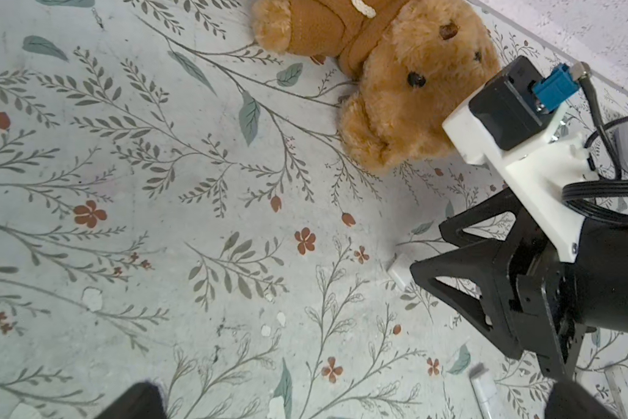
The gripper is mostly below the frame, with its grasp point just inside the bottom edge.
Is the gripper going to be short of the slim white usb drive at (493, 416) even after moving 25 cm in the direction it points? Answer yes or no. no
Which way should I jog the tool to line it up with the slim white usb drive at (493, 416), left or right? right
